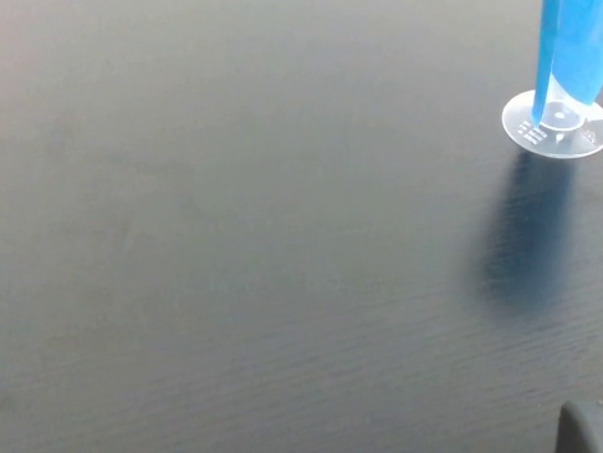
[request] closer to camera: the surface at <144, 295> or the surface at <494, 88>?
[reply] the surface at <144, 295>
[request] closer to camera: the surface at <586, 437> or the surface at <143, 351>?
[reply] the surface at <586, 437>
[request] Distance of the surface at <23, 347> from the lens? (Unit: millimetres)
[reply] 280 millimetres
